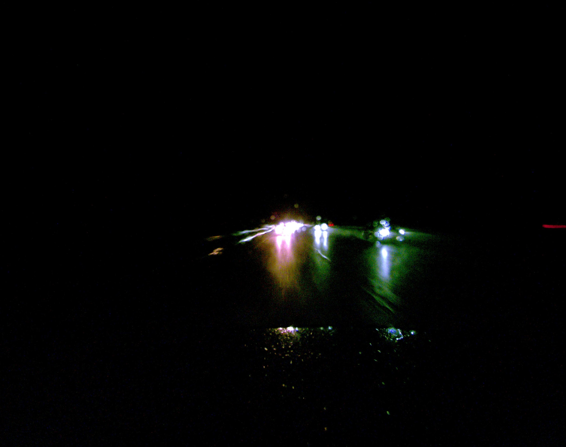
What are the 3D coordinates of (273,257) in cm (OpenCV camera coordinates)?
(-56, 161, 1025)

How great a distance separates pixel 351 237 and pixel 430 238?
6.72m

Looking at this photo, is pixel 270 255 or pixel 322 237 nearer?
pixel 270 255

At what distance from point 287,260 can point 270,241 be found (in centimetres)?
1053

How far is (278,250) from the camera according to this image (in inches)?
501

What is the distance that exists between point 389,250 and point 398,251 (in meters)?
0.64

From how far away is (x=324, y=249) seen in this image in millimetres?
12521

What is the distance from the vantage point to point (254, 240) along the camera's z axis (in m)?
20.4

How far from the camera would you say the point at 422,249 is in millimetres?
11458

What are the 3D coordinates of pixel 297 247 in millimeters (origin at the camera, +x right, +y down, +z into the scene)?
(945, 1535, 14208)

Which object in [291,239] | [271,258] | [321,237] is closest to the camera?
[271,258]

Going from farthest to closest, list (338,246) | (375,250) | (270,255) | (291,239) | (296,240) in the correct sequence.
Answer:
(291,239), (296,240), (338,246), (375,250), (270,255)

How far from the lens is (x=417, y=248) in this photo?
11867mm

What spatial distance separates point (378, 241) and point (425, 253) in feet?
20.3

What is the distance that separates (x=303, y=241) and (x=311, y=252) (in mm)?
6859

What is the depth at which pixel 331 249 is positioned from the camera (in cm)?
1254

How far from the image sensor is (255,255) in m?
11.1

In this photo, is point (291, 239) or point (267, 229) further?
point (267, 229)

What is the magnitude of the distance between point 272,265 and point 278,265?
23 centimetres

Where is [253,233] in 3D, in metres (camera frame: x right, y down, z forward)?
(-5.17, 1.35, 33.69)

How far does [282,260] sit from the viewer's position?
9.38m

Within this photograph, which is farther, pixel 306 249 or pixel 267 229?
pixel 267 229

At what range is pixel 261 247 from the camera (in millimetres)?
14310
